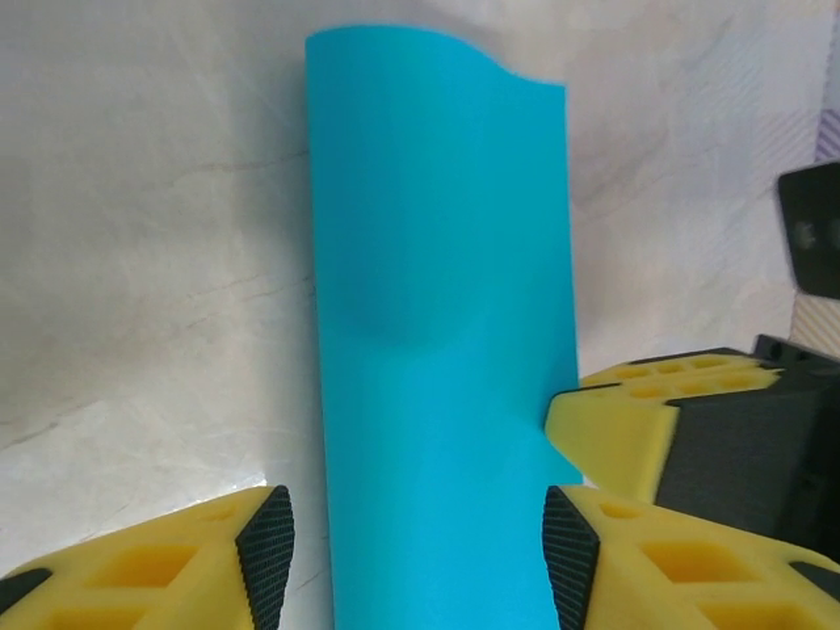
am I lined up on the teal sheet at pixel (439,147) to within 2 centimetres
Nope.
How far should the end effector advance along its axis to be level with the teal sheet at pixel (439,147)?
Something like 0.062 metres.
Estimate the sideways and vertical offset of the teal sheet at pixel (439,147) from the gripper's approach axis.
It's 0.006 metres right and 0.054 metres up in the gripper's frame.
